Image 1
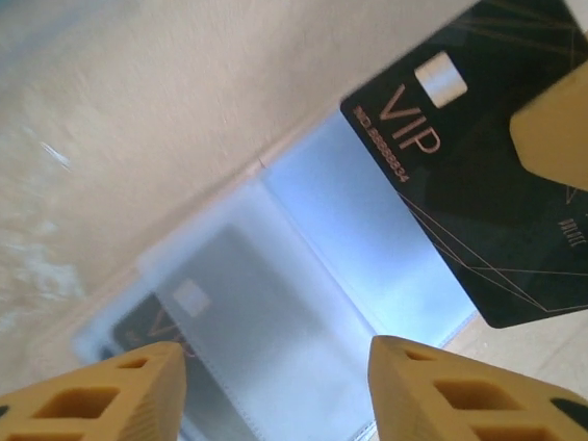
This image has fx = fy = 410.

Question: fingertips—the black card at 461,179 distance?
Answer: About 6.8 centimeters.

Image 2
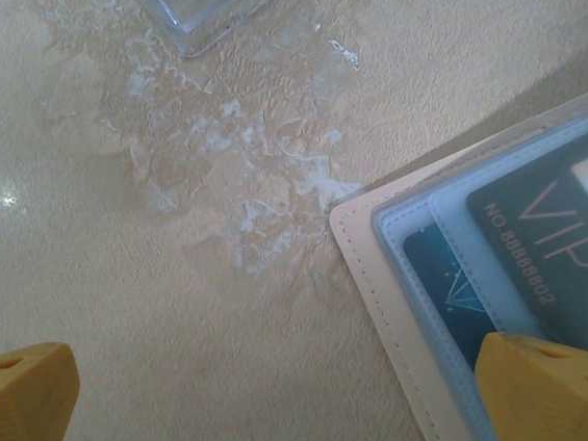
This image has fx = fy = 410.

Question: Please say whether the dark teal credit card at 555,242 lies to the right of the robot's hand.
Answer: yes

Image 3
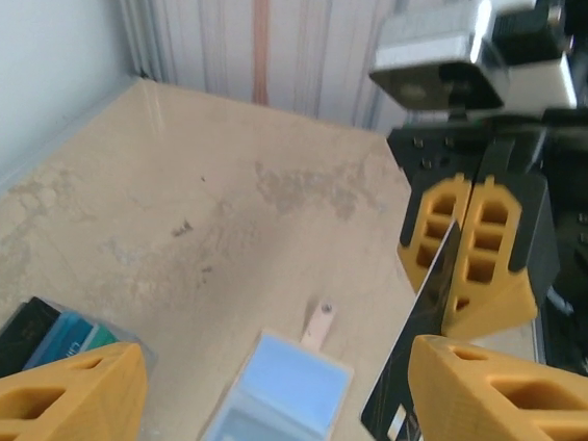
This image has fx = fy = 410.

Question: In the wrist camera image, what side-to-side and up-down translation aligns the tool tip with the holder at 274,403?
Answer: The move is 0.2 centimeters right and 26.6 centimeters down.

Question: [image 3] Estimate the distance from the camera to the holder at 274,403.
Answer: 38.6 centimeters or so.

